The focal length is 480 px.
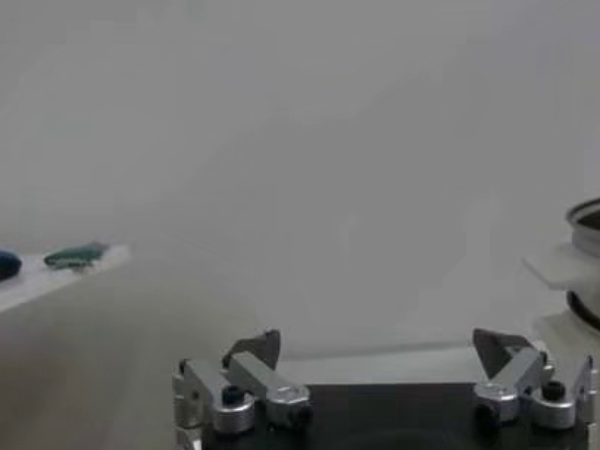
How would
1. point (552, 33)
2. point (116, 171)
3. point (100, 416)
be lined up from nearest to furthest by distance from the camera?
point (552, 33), point (116, 171), point (100, 416)

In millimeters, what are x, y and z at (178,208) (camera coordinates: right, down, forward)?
(-168, -24, 702)

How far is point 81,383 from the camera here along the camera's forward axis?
77.3 cm

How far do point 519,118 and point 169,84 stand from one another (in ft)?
1.534

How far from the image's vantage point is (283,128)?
0.657m

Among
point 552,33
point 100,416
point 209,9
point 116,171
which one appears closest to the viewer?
point 552,33

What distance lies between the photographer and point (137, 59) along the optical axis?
0.672 metres

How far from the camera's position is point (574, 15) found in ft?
1.865

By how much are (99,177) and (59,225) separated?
0.096m

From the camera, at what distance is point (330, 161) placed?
655mm

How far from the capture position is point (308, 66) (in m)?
0.637

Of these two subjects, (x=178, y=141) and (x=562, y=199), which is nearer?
(x=562, y=199)

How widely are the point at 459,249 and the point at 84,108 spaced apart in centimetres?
55.1

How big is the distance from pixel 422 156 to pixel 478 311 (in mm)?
231

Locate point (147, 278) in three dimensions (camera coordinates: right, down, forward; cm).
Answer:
(-21.8, 7.8, 72.8)

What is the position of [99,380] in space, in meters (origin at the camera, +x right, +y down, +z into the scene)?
(-0.302, 0.236, 0.768)

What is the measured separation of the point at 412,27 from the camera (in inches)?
23.86

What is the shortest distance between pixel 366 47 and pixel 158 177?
336 mm

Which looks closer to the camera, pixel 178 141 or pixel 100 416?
pixel 178 141

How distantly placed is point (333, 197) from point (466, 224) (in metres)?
0.187

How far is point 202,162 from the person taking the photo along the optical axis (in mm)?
684

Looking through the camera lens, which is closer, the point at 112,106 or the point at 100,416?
the point at 112,106

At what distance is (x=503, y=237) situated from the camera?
0.633m
